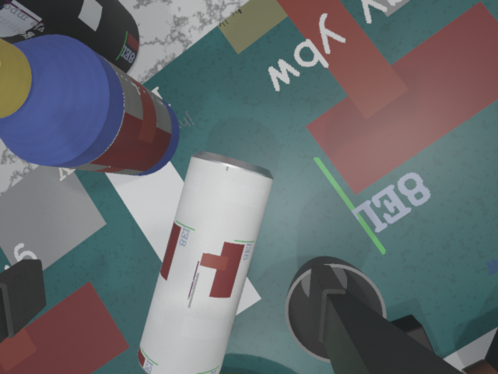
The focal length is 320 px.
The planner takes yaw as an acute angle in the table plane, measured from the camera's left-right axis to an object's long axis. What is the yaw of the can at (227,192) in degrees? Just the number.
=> 74
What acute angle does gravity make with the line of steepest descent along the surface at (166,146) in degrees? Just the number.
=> 0
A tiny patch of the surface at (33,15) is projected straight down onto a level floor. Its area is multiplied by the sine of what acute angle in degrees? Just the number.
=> 0
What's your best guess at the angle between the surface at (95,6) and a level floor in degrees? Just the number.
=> 90
